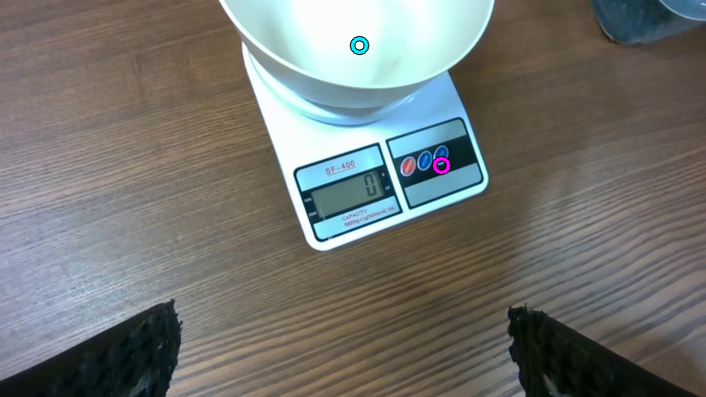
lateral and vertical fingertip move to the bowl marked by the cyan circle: 4 mm right / 58 mm up
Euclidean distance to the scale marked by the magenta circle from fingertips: 203 mm
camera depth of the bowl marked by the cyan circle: 263 mm
